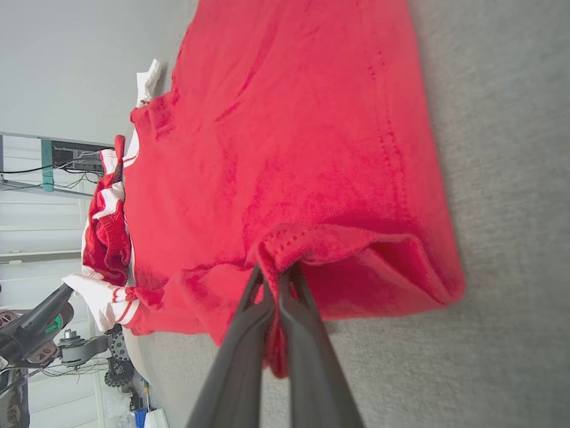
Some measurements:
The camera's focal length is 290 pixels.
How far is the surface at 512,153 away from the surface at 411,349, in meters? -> Approximately 0.068 m.
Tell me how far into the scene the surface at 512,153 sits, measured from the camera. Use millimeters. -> Approximately 80 mm.
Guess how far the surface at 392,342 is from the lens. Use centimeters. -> Approximately 10.5 cm.
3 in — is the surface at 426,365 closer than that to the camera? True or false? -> False.
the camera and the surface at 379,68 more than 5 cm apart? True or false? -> True.
